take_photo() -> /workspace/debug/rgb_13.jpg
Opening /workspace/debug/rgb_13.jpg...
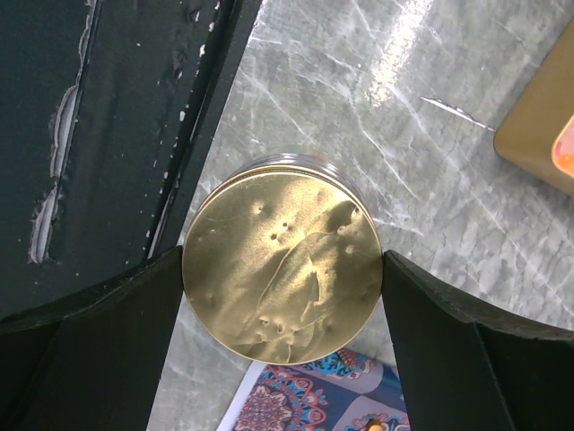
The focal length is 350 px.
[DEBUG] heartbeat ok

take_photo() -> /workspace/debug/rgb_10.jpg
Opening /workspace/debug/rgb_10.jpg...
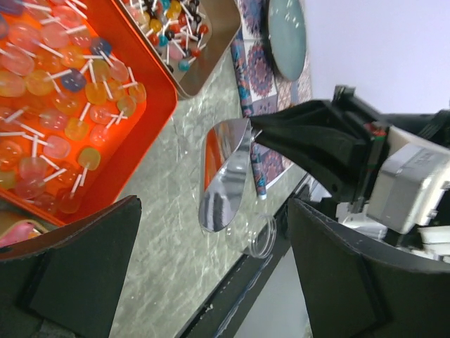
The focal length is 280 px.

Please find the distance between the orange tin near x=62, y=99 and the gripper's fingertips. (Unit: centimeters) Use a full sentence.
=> The orange tin near x=62, y=99 lies roughly 20.6 cm from the fingertips.
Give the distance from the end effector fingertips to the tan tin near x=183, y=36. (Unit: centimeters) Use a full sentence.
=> The distance from the fingertips to the tan tin near x=183, y=36 is 31.7 cm.
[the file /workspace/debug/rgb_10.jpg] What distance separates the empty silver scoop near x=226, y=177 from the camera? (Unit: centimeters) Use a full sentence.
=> The picture puts the empty silver scoop near x=226, y=177 at a depth of 17.8 cm.
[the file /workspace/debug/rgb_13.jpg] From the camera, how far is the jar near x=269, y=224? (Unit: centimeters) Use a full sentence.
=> Seen from the camera, the jar near x=269, y=224 lies at a depth of 13.0 cm.
